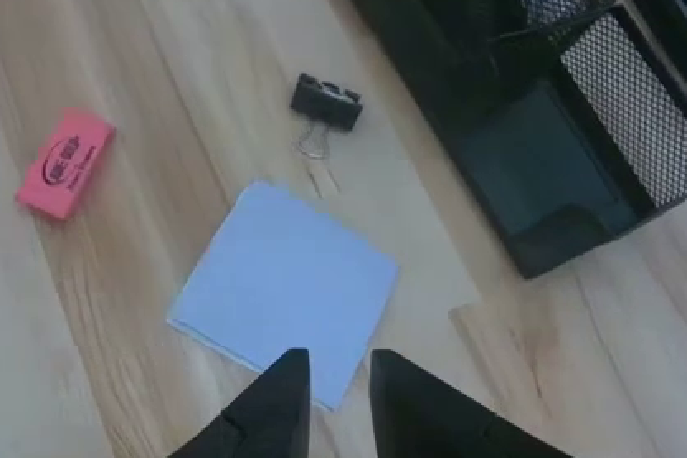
Would the pink eraser be left of centre in a horizontally flipped copy of this image?

No

In standard image coordinates, is the x value of the pink eraser greater than half the image width?

No

